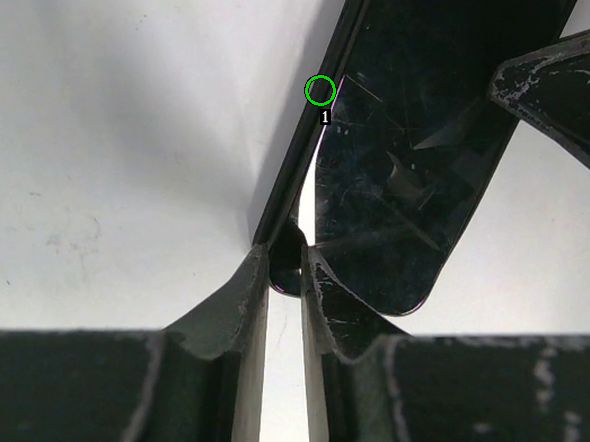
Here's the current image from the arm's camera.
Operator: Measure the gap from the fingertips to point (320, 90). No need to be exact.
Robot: 6 cm.
